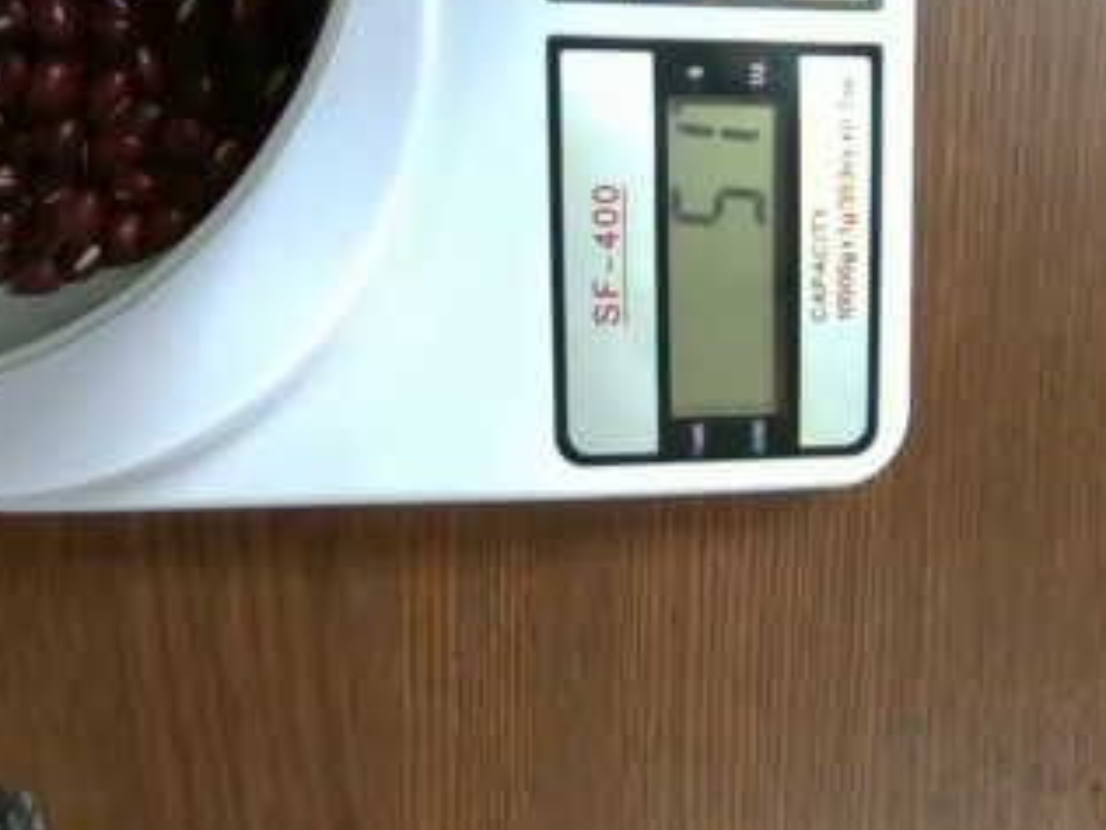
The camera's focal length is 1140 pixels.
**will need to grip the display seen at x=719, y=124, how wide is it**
0.018 m

